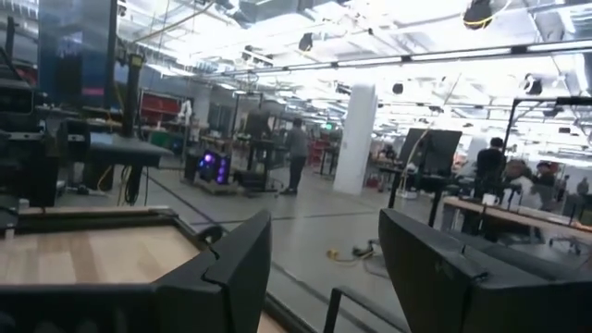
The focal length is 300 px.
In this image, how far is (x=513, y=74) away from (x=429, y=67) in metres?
1.27

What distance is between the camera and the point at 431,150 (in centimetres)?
308.5

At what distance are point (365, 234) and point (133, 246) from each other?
3816mm

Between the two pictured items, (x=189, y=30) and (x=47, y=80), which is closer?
(x=47, y=80)

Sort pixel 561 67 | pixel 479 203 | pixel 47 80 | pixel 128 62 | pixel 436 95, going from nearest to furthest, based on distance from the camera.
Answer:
pixel 47 80 < pixel 128 62 < pixel 479 203 < pixel 561 67 < pixel 436 95

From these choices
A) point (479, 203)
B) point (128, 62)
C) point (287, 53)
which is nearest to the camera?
point (128, 62)

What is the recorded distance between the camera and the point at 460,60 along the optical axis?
4645 millimetres

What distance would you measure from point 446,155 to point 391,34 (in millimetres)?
2816

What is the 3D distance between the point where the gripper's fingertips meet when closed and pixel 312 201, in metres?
5.40

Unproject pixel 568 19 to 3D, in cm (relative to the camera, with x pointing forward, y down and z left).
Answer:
(370.9, -184.3, -336.7)

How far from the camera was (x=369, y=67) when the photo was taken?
221.56 inches

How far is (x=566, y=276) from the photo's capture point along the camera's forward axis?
200.1cm

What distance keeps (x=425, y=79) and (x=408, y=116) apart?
0.71 m

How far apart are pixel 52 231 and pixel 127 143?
0.60m

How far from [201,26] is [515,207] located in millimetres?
5185

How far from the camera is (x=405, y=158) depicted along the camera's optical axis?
3323 mm

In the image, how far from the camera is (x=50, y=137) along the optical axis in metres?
0.45

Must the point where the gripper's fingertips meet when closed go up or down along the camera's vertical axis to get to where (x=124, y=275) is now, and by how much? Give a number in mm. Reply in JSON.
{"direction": "down", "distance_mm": 163}

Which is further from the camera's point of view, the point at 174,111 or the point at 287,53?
the point at 287,53

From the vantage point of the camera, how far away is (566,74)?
428.2cm

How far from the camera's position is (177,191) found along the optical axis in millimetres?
4488

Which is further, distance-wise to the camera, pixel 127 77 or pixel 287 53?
pixel 287 53

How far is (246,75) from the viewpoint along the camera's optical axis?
5918mm

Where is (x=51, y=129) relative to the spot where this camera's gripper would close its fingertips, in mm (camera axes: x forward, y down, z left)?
(353, -80, 391)

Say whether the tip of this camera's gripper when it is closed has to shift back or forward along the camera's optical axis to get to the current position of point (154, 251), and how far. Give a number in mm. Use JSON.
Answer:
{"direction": "forward", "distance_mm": 510}

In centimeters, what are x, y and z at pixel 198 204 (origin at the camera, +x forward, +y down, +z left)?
(400.1, 48.5, 131.0)

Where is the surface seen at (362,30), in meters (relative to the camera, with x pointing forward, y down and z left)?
(4.896, -2.246, -1.066)
